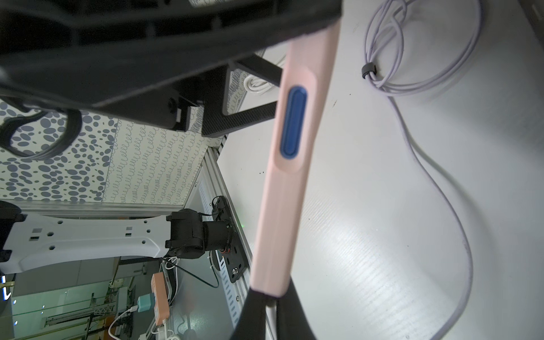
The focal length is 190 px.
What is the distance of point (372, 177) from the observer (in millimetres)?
240

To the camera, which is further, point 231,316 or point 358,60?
point 231,316

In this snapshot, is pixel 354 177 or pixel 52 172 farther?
pixel 52 172

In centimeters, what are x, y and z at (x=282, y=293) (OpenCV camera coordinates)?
(0.5, 4.2, 6.7)

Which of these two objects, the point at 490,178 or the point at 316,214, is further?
the point at 316,214

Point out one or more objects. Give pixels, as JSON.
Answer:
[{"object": "charging cable", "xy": [469, 262]}]

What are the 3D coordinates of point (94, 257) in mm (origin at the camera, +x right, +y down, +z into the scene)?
(-283, 137, 307)

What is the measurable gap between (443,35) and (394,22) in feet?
0.203

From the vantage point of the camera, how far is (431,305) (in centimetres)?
18.2

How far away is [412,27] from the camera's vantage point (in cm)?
22.9

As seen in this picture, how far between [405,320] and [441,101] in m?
0.215

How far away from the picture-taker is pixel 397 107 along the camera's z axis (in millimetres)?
230

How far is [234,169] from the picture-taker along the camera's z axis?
0.511 meters

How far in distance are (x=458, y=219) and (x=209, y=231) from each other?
41.0 centimetres

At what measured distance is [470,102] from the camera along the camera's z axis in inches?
7.15

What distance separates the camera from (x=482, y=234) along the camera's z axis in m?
0.164

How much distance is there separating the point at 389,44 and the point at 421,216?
202 mm

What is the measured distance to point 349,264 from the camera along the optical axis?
0.247m
